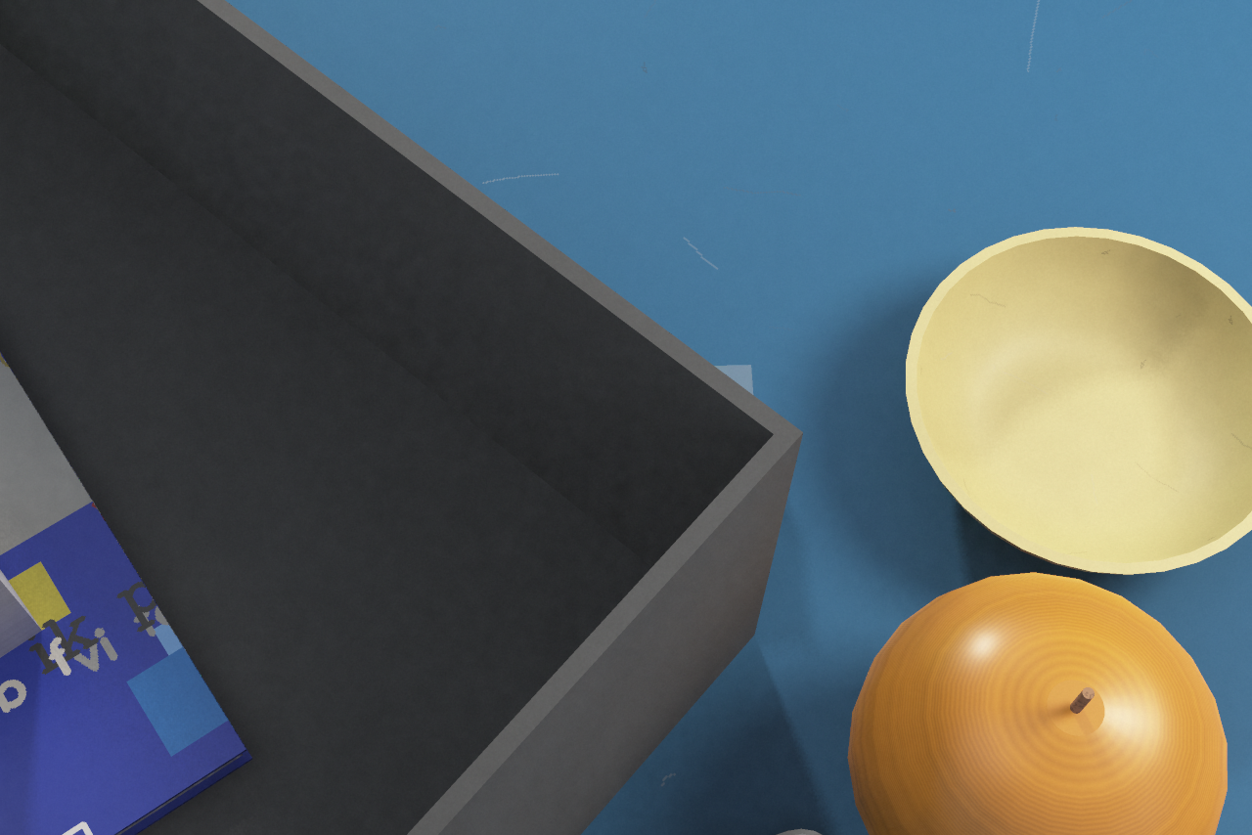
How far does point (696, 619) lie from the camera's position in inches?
14.14

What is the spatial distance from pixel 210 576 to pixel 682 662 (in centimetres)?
13.7

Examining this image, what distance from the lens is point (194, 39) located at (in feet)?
1.292

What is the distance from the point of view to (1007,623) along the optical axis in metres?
0.361

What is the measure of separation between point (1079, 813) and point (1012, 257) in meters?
0.172

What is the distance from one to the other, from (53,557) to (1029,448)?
10.25 inches

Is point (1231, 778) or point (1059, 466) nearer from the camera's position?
point (1231, 778)

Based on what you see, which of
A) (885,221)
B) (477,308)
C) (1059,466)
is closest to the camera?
(477,308)

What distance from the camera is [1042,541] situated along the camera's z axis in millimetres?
433

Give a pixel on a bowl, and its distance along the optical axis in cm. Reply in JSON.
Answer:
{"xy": [1089, 399], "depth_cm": 46.3}

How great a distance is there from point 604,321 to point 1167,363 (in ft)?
0.641

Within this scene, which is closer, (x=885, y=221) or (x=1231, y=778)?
(x=1231, y=778)

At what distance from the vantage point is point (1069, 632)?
35.7 cm

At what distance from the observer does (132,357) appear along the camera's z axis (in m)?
0.466

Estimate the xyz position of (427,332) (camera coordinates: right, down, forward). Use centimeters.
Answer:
(-5.1, -2.2, 42.9)

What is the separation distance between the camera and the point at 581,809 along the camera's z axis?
1.279 ft

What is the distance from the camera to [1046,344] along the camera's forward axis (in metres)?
0.470

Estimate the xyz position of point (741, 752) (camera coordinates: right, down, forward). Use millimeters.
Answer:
(29, 85, 421)
